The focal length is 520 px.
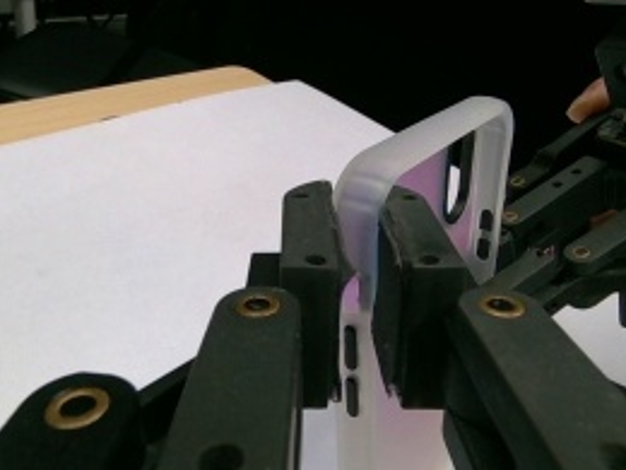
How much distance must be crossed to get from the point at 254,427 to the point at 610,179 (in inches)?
7.12

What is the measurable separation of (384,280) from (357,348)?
0.061 ft

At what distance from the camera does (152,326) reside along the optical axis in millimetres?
312

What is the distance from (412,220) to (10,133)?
0.470 metres

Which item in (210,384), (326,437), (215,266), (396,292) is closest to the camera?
(210,384)

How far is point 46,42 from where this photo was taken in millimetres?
1054

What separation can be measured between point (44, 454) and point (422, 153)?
8.7 centimetres

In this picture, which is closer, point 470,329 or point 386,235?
point 470,329

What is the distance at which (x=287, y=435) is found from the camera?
53 mm

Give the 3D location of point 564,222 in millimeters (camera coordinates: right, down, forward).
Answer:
(92, -4, 189)

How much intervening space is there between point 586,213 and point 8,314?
0.970ft

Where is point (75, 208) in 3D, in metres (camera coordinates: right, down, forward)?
(-0.170, -0.019, 0.376)

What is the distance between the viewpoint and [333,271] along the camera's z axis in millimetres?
80

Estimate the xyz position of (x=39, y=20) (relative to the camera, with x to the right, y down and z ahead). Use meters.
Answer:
(-1.081, -0.849, 2.053)

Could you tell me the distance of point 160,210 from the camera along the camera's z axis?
1.307 ft

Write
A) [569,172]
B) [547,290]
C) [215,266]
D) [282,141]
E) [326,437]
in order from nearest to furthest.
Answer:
[547,290]
[569,172]
[326,437]
[215,266]
[282,141]

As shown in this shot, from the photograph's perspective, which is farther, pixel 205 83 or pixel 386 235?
pixel 205 83

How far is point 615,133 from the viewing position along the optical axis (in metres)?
0.190

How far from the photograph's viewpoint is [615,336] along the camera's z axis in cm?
41.5

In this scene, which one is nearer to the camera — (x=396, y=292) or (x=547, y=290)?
(x=396, y=292)

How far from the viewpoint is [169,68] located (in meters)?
1.060

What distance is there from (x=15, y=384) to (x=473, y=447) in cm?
26.0

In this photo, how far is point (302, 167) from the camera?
49.9cm
